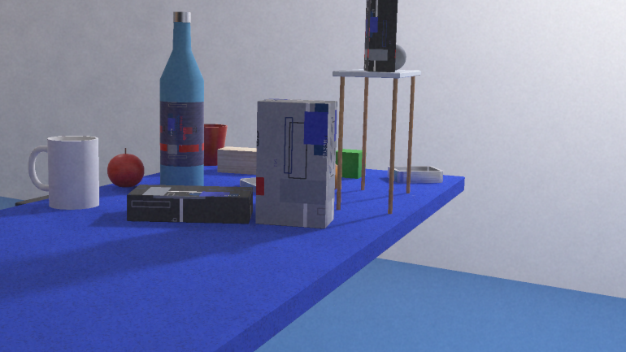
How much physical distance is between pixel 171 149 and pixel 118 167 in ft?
0.307

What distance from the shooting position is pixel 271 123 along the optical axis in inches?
42.66

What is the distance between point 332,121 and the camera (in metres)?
1.096

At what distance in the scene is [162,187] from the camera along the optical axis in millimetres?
1165

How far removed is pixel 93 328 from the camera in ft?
2.227

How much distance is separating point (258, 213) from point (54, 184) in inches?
12.43

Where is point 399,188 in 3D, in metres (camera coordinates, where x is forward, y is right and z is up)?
(1.443, 0.157, -0.022)

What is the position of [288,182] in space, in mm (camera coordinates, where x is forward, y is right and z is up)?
(1090, -34, -9)

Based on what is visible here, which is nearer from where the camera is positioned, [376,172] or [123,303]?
[123,303]

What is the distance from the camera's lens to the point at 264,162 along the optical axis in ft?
3.587

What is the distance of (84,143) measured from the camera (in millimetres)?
1169

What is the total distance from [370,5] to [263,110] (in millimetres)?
235

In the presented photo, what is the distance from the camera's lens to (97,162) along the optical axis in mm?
1198

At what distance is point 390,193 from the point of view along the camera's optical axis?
120.0cm

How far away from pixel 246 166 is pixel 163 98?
264 millimetres
